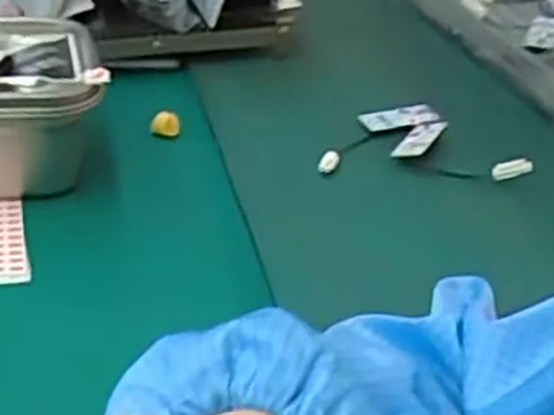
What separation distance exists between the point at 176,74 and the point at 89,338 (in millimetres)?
377

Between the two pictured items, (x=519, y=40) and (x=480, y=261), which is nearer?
(x=480, y=261)

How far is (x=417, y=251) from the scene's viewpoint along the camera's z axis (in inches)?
26.13

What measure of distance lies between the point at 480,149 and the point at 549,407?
1.379 ft

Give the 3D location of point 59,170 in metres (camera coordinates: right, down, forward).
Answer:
(-0.164, -0.028, 0.620)

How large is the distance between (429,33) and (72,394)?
567 millimetres

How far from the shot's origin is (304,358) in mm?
248

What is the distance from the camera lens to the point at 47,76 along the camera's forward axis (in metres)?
0.59

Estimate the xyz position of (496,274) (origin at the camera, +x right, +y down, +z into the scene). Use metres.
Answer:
(0.161, 0.050, 0.648)

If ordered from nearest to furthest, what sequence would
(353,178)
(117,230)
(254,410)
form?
(254,410) < (117,230) < (353,178)

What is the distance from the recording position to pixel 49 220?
590 mm

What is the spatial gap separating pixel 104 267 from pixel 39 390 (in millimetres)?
113

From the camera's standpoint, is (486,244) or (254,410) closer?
(254,410)

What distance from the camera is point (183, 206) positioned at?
0.66 metres

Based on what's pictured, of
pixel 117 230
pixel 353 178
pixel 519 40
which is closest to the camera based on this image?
pixel 117 230

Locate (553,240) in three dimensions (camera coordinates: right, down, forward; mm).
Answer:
(199, 24, 638)

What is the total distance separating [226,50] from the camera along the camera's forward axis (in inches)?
33.32

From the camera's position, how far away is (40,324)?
0.51 metres

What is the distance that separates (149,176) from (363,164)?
17.2cm

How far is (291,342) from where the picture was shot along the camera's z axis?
0.25m

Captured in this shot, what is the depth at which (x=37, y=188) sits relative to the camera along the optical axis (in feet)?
1.98

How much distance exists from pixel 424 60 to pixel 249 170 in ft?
0.76
